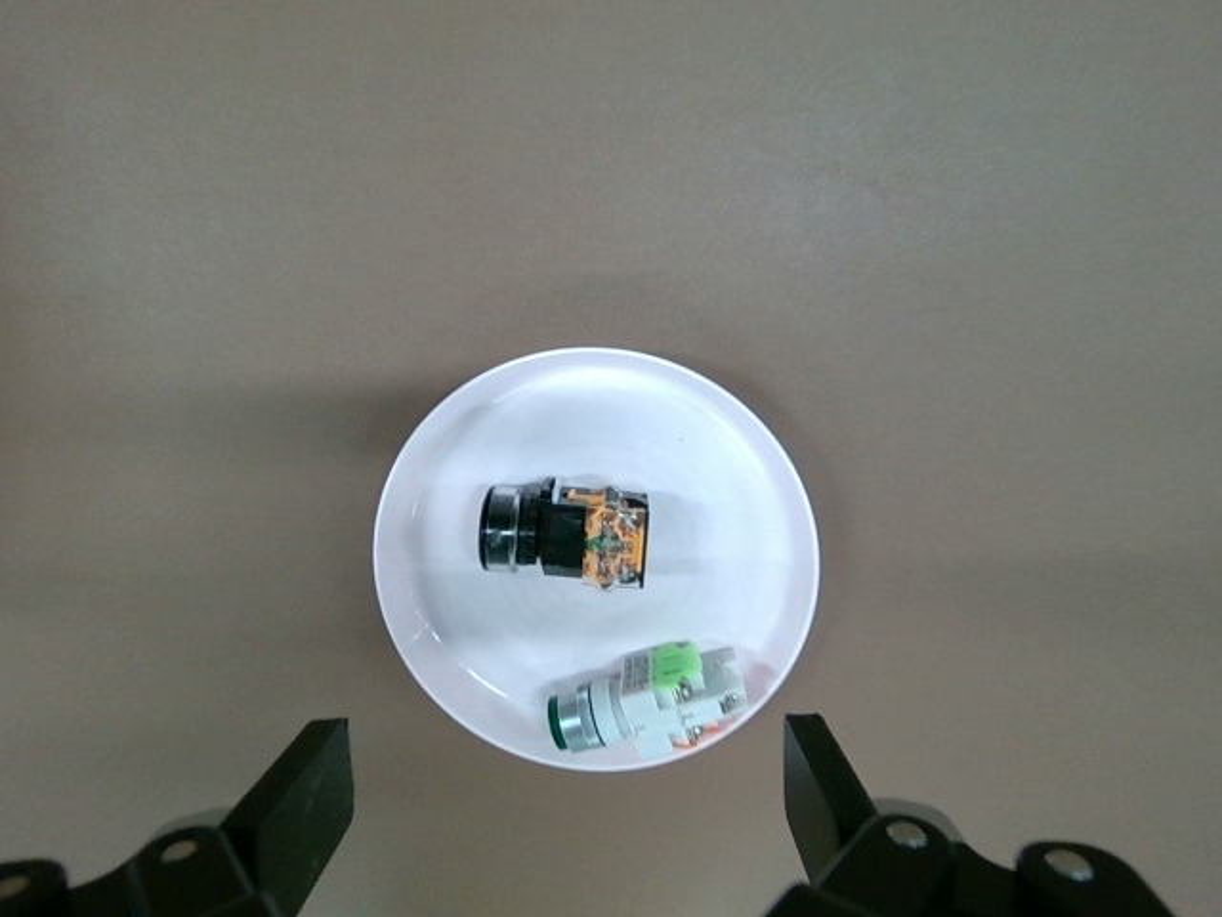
Question: Could a parallel gripper set to 3 in close around the white plate?
[1] No [2] Yes
Answer: 1

